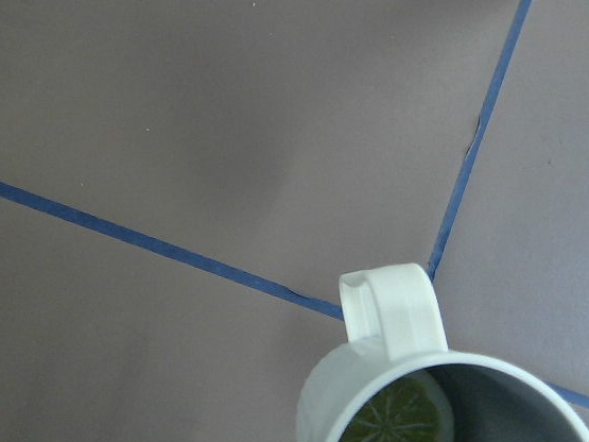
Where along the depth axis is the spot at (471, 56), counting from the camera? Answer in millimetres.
421 millimetres
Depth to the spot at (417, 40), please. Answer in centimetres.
40.9 centimetres
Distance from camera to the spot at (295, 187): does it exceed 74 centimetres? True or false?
False
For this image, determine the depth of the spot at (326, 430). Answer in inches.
6.2 inches
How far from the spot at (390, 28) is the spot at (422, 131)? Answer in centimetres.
8.8 centimetres
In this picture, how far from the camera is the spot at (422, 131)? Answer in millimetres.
412 millimetres
